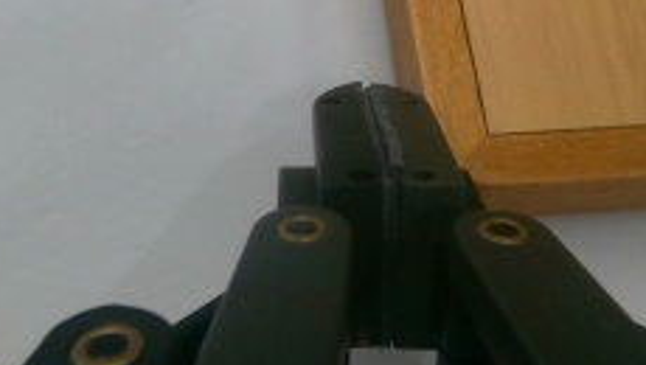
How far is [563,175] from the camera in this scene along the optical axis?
0.313ft

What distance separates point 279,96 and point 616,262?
0.07 meters

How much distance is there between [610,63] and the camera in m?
0.10

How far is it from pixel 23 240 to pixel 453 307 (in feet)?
0.24

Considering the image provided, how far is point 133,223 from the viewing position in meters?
0.11

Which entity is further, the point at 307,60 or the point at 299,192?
the point at 307,60

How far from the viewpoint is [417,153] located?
3.38 inches

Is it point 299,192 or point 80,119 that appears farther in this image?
point 80,119

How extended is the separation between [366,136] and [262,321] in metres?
0.04

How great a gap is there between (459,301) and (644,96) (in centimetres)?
5.5

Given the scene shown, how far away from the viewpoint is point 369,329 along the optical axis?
3.27 inches

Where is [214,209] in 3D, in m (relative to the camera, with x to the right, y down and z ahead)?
(-0.019, 0.005, 0.109)

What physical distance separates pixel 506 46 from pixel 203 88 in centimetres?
5.8

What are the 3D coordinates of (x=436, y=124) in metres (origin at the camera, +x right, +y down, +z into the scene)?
(0.017, -0.009, 0.093)

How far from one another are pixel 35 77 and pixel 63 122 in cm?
1.2

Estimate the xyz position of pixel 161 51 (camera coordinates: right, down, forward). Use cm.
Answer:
(-3.3, -2.7, 12.2)

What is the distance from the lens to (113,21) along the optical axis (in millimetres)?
124

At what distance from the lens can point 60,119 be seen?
0.11 metres

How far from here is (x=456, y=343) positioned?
78mm

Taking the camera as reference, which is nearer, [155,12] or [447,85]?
[447,85]

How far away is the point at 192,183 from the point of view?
0.11 m
